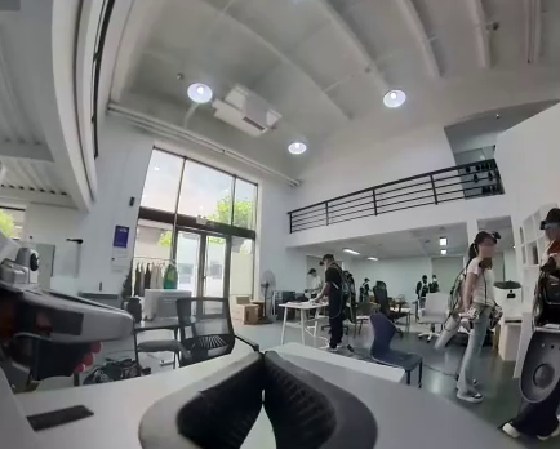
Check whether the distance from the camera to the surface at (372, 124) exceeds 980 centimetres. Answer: no
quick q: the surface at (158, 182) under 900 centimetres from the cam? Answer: yes
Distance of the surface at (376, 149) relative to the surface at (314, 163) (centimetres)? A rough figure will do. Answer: 235
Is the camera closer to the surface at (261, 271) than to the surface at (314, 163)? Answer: yes
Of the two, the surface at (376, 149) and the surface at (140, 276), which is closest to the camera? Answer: surface at (140, 276)
